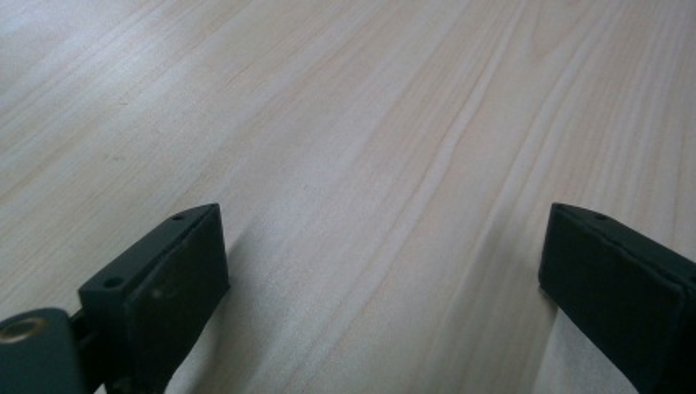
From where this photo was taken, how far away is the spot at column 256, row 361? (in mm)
Roughly 91 millimetres from the viewpoint.
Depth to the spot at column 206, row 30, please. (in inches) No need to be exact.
The depth is 6 inches.
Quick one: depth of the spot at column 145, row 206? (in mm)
That's 110 millimetres.
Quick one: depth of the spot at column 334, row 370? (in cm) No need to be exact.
That's 9 centimetres.
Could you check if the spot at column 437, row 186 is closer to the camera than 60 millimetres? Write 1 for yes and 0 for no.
0
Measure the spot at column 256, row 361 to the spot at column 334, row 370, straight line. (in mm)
About 20 millimetres.
